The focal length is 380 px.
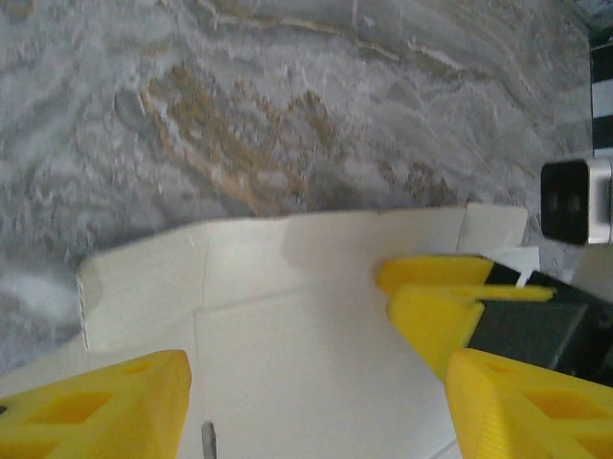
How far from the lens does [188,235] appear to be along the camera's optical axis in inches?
5.96

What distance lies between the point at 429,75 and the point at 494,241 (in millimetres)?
136

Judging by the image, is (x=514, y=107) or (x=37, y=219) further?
(x=514, y=107)

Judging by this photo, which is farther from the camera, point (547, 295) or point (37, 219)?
point (547, 295)

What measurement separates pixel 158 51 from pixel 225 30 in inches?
1.29

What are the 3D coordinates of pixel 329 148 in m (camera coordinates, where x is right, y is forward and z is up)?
(0.009, 0.198, 0.043)

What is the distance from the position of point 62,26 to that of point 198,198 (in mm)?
73

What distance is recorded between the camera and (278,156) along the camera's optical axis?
179 mm

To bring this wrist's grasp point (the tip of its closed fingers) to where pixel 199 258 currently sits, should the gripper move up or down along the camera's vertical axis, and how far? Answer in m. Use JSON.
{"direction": "up", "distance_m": 0.023}

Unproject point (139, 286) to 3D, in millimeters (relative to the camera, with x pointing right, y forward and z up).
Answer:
(-65, 141, -21)

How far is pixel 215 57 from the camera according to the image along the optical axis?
158 millimetres

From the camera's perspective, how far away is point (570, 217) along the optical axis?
180mm

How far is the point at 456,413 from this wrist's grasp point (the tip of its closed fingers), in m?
0.034

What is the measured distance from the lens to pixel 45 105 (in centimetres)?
12.2

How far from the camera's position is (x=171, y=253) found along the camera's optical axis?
0.484ft

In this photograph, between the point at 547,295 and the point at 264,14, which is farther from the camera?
the point at 264,14

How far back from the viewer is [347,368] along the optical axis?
8.09 inches

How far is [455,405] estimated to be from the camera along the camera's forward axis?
88mm

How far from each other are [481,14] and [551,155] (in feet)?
0.565

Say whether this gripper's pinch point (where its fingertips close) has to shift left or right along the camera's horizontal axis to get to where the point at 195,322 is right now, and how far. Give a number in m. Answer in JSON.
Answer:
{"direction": "left", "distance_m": 0.049}

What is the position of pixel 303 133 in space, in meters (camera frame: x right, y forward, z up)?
(-0.004, 0.188, 0.048)

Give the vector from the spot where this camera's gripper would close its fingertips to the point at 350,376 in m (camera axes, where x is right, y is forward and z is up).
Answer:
(0.020, 0.114, -0.046)

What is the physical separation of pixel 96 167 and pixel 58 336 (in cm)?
5.9

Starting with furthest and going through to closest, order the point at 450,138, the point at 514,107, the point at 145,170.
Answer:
the point at 514,107, the point at 450,138, the point at 145,170

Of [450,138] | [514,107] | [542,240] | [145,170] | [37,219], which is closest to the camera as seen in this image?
[37,219]

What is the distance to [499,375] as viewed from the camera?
7.4cm

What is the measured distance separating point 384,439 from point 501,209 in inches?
7.42
